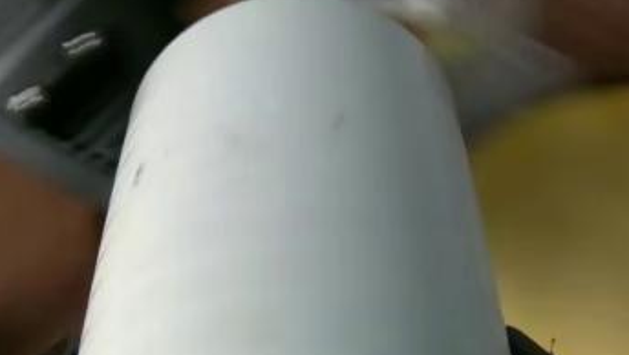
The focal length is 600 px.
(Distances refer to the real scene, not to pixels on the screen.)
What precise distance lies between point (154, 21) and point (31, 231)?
0.443 m

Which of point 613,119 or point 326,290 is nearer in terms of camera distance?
point 326,290

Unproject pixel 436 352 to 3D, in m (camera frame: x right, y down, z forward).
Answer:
(0.015, 0.022, 0.075)

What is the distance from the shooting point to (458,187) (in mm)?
97

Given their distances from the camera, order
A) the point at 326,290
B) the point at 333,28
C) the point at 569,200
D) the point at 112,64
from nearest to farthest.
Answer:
the point at 326,290, the point at 333,28, the point at 112,64, the point at 569,200

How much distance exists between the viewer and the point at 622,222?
0.330 m

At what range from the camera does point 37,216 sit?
55.6cm

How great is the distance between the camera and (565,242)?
33.5 cm

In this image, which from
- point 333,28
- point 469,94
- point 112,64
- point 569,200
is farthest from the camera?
point 469,94

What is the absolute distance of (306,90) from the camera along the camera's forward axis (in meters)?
0.093

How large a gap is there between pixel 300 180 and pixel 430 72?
1.65 inches

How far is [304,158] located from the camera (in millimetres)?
85

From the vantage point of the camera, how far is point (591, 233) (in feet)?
1.090

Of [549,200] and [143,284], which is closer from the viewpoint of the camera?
[143,284]

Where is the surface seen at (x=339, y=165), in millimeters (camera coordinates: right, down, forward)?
(3, -2, 86)

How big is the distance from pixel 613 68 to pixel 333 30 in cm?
35.4

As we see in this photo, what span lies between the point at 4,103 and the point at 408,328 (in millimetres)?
128

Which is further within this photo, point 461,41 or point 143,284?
point 461,41

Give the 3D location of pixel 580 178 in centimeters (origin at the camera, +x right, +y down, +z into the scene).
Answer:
(15.4, 0.0, 35.4)

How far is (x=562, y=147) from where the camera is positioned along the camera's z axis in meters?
0.361

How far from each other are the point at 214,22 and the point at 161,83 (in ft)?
0.048

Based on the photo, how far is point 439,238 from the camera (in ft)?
0.285
